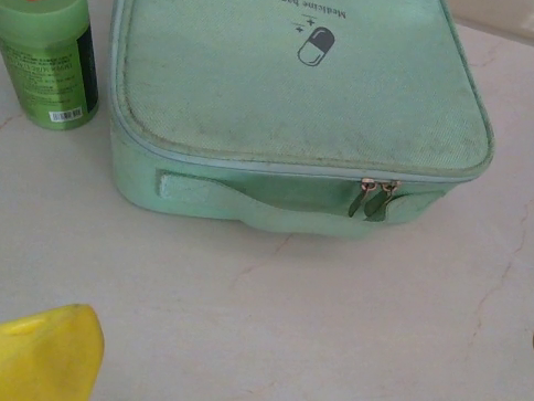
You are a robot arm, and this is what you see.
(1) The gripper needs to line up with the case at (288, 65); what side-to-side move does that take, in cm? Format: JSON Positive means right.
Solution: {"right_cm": -1.7}
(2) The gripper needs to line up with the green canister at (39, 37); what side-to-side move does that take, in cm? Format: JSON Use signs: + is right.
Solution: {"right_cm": -14.5}
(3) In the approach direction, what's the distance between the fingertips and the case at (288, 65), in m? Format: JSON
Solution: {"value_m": 0.212}
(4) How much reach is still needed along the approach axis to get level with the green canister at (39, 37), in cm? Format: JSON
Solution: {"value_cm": 16.3}
